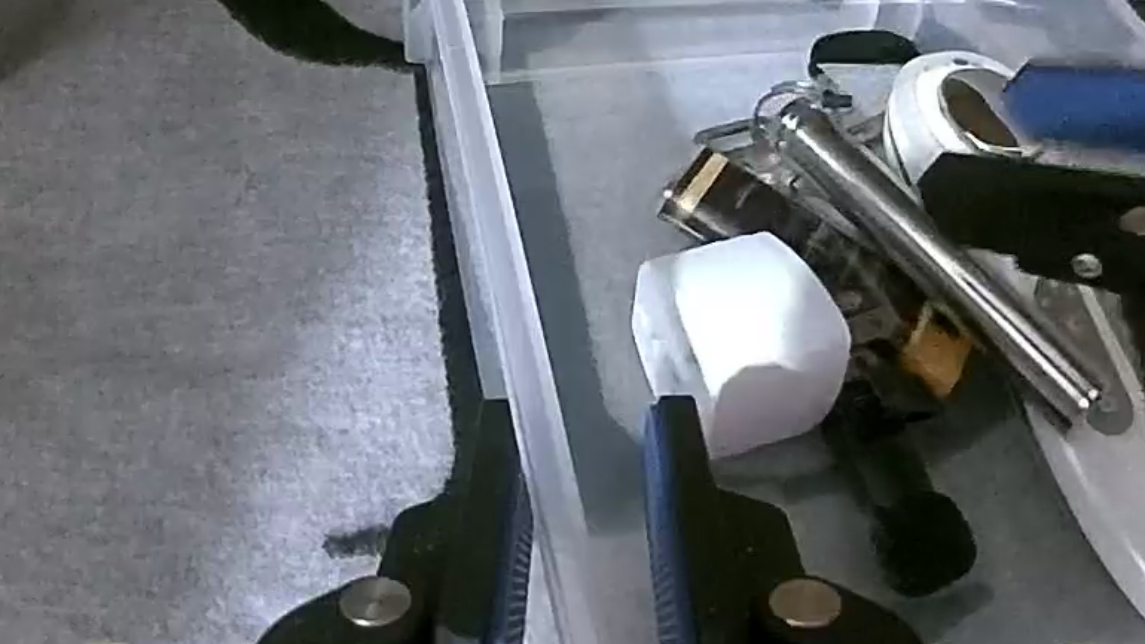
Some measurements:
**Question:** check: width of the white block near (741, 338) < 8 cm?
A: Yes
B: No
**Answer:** A: Yes

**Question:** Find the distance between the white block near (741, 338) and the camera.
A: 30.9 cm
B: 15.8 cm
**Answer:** B: 15.8 cm

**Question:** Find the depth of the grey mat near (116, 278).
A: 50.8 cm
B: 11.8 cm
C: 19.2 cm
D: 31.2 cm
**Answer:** C: 19.2 cm

